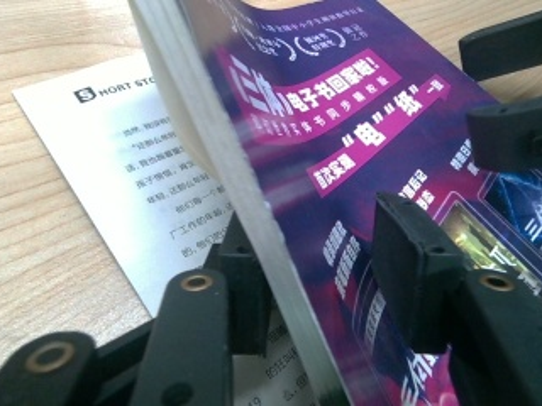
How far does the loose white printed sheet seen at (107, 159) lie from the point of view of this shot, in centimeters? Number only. 12.1
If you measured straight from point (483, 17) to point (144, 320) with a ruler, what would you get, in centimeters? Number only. 27.7
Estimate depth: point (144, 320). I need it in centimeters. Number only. 9.8
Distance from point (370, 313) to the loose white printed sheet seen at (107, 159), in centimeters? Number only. 9.3
